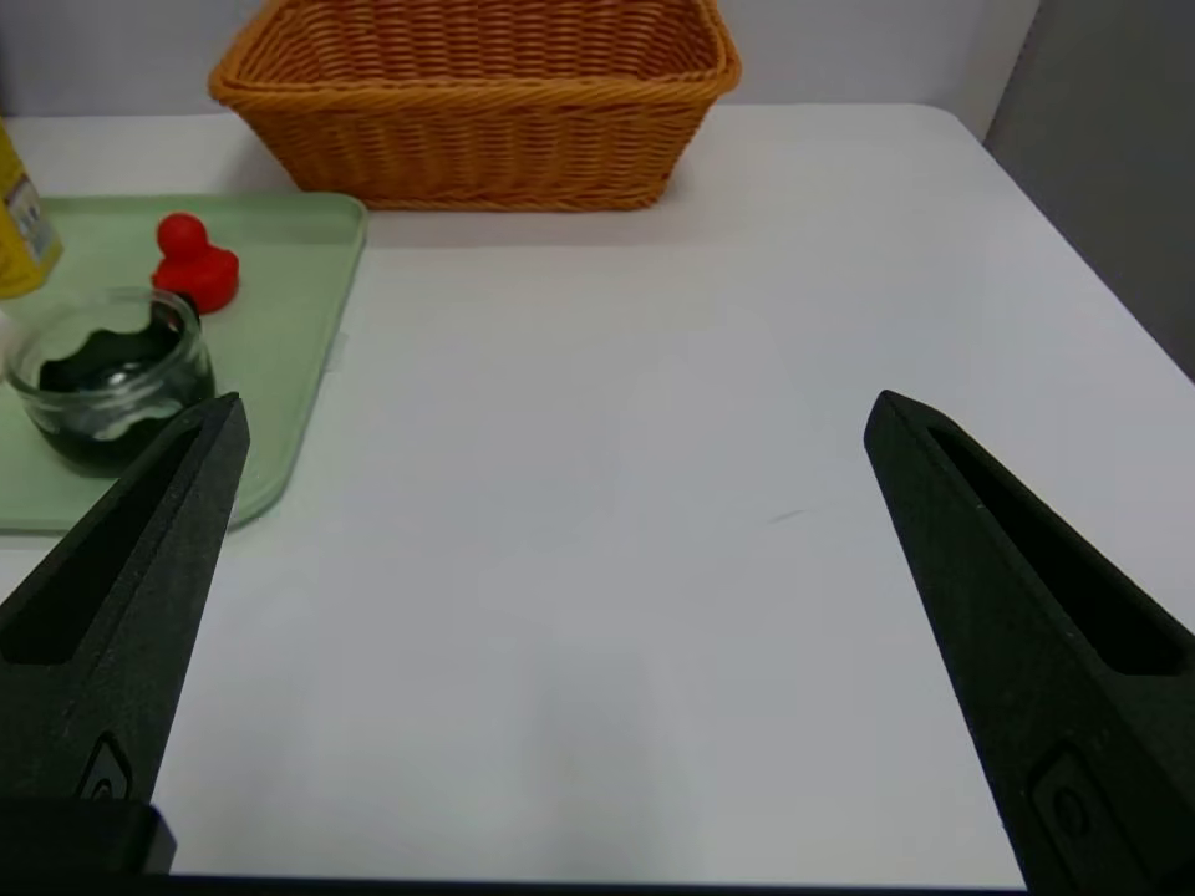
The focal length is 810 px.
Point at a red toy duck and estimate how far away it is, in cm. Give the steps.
Pixel: (198, 271)
Endpoints: (158, 242), (237, 288)
Apparent span = sqrt((237 - 158)^2 + (288 - 242)^2) = 91 px
True span: about 4.5 cm
Depth = focal length * true span / apparent span = 810 * 4.5 / 91 = 40.1 cm
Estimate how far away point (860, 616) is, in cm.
28.2
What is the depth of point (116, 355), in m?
0.36
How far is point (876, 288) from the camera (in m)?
0.42
